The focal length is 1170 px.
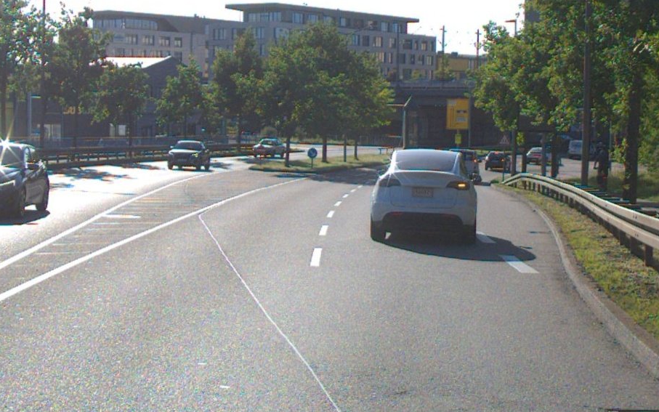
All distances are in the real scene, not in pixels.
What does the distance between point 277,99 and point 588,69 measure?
4050cm

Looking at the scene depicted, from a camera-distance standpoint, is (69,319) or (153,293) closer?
(69,319)

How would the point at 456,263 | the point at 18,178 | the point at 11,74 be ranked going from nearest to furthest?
the point at 456,263 < the point at 18,178 < the point at 11,74

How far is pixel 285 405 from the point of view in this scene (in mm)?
7361

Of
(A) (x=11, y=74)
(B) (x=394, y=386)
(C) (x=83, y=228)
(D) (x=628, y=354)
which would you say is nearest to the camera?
(B) (x=394, y=386)

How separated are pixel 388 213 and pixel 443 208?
94 cm

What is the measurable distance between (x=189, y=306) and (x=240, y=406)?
180 inches

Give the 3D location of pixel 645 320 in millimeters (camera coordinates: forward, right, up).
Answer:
(10350, 2775, -957)

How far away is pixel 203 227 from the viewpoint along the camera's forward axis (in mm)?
23512

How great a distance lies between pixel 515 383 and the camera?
820cm

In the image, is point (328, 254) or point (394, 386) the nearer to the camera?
point (394, 386)

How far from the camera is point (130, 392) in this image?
766 centimetres

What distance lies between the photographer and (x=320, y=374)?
831cm

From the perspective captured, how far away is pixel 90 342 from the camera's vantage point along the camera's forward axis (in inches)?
371

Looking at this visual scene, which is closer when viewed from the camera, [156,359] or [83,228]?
[156,359]

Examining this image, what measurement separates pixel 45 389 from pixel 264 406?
140 centimetres

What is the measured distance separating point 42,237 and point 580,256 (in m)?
8.86

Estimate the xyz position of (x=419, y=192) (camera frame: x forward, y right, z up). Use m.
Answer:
(20.00, 1.54, 0.22)

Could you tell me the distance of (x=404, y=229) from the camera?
65.8ft

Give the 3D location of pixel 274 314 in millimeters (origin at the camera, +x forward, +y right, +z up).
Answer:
(11465, -533, -996)

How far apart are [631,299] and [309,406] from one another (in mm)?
5519

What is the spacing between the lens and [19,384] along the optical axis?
305 inches

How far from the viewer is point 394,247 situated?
66.3 feet
